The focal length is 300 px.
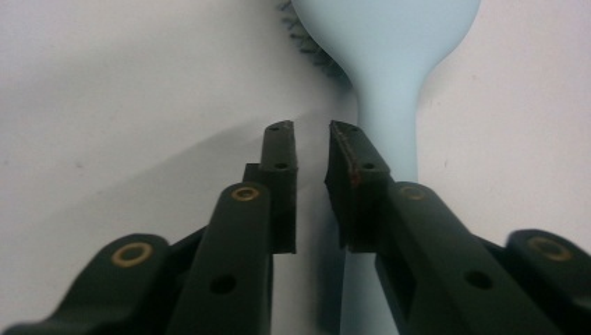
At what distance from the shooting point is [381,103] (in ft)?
0.28

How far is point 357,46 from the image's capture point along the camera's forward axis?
85 millimetres

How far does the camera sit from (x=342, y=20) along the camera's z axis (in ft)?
0.28

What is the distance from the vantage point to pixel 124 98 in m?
0.11

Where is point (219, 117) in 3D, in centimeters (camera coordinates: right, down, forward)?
(-3.0, -1.9, 11.8)

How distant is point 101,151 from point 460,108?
0.15 m

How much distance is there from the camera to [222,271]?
5.4cm

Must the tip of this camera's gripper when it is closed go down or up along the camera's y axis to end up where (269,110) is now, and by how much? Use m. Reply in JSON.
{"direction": "up", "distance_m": 0.018}

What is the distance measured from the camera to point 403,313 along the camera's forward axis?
0.06 m

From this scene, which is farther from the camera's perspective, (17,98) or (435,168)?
(435,168)

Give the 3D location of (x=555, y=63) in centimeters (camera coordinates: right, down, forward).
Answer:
(13.1, -5.2, 15.1)

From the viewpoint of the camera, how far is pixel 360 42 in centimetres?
8.5

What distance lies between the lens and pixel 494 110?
5.61 inches

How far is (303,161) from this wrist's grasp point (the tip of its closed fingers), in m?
0.02

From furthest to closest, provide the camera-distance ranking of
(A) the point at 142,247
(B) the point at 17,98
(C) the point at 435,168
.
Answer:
(C) the point at 435,168 → (B) the point at 17,98 → (A) the point at 142,247

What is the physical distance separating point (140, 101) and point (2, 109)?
1.74 inches

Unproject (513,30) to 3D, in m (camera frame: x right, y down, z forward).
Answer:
(0.107, -0.068, 0.147)

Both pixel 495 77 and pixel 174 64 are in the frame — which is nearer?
pixel 174 64

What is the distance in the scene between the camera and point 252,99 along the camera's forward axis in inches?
4.75

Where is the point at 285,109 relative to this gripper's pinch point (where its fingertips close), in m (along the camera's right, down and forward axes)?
(-0.009, -0.019, 0.015)

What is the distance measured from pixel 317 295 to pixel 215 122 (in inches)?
3.15

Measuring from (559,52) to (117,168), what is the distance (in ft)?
0.69

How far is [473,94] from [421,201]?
101mm

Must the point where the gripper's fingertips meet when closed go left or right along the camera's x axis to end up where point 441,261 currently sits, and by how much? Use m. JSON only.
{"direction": "right", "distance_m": 0.019}

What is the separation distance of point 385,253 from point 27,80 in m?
0.13

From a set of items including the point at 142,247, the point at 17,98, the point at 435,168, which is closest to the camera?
the point at 142,247
